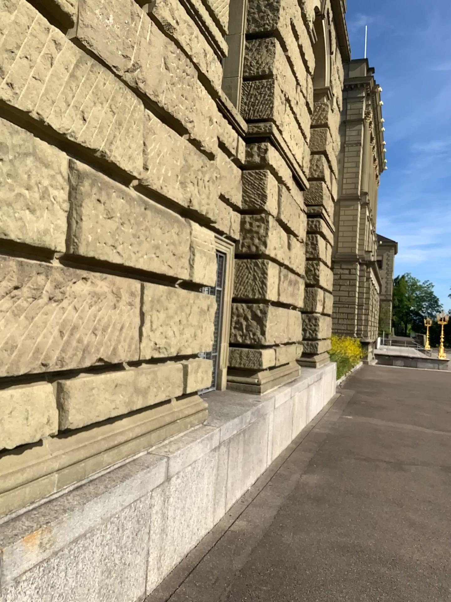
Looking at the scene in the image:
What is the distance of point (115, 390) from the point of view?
103 inches

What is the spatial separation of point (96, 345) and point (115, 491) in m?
0.70

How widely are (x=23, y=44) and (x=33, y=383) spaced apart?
1.31 metres

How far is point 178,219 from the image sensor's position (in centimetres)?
340

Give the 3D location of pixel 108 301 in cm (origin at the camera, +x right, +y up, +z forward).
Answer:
(-58, -3, 251)

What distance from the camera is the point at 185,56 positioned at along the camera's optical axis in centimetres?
344

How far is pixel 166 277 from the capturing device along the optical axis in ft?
10.5

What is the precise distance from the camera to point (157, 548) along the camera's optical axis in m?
2.88

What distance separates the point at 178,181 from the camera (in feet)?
11.0

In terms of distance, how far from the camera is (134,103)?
9.02 feet

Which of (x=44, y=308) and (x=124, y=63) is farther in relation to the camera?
(x=124, y=63)

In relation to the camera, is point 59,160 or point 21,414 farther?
point 59,160

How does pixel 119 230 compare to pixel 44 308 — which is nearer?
pixel 44 308

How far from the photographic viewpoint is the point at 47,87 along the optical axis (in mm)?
2064

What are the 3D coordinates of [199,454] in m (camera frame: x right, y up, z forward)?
(-0.17, -1.08, 3.43)

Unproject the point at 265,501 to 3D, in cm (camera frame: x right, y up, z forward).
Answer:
(34, -174, 425)

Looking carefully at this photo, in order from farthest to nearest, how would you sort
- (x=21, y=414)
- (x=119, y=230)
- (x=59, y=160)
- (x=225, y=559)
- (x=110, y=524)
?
(x=225, y=559) → (x=119, y=230) → (x=110, y=524) → (x=59, y=160) → (x=21, y=414)

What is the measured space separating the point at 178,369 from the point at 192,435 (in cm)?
48

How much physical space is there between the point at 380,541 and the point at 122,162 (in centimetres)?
317

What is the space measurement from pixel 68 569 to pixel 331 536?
2286mm

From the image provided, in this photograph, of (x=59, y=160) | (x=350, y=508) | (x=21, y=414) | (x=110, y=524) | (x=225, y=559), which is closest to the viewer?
(x=21, y=414)

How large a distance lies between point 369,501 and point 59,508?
10.4 feet

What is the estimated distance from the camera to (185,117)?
344 cm
